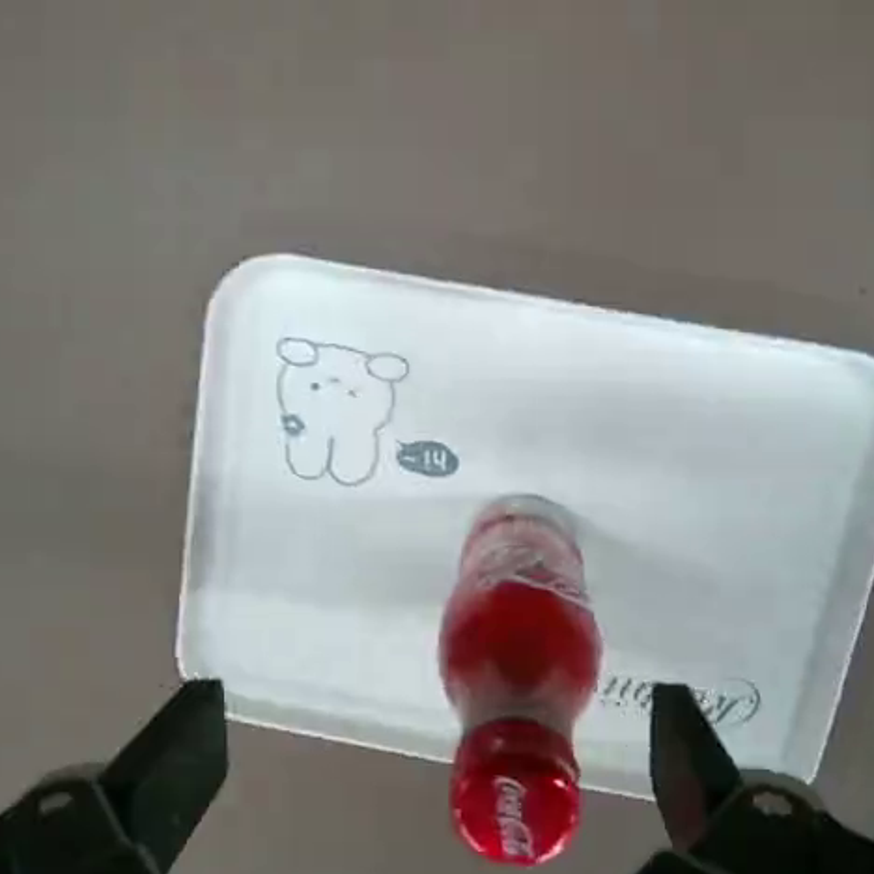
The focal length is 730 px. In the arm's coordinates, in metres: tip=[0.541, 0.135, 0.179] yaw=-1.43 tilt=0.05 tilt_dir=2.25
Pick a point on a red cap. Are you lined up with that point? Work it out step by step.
Red cap: at (516, 813)
Where the gripper would land: (470, 582)
Offset right in the image ≈ 0.016 m
Offset up in the image ≈ -0.023 m
Image right, in the arm's axes = (cos(yaw), sin(yaw)) = (cos(-1.43), sin(-1.43)) = (0.140, -0.990)
Image up, in the arm's axes = (-sin(yaw), cos(yaw)) = (0.990, 0.140)
Move = offset right * image right + offset up * image up = 0.016 * (0.140, -0.990) + (-0.023) * (0.990, 0.140) = (-0.021, -0.019) m
New position = tip + move = (0.541, 0.135) + (-0.021, -0.019) = (0.520, 0.116) m
Distance to move = sqrt((-0.021)^2 + (-0.019)^2) = 0.028 m
Lined up (within 0.02 m)? 0.028 >= 0.02, so no
